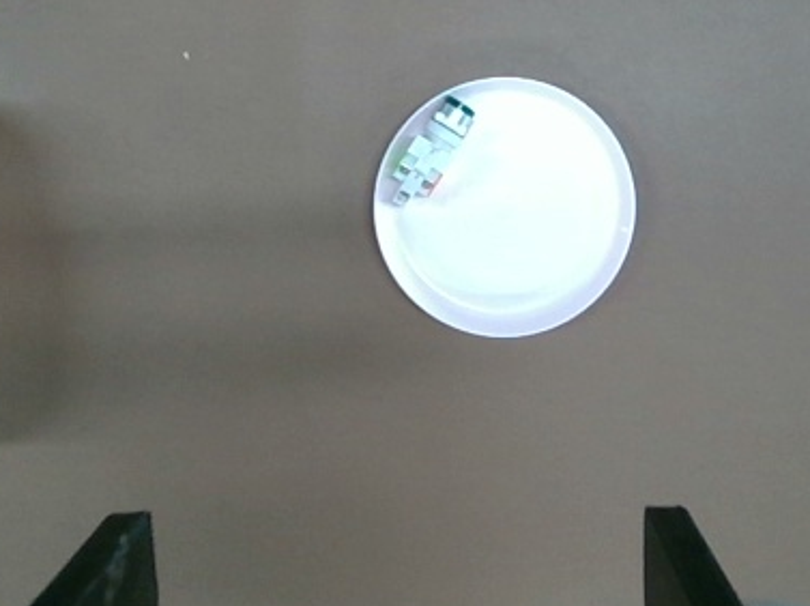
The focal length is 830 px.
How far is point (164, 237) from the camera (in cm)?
61.1
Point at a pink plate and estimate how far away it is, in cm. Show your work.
Location: (546, 241)
Edges: (412, 300), (596, 116)
Size in the image = √((596 − 412)² + (300 − 116)²) = 260 px
Real size ≈ 18.5 cm
Depth = focal length × real size ÷ size in the image = 830 × 18.5 ÷ 260 = 59.1 cm
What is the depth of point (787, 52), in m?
0.59
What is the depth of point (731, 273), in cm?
60.6
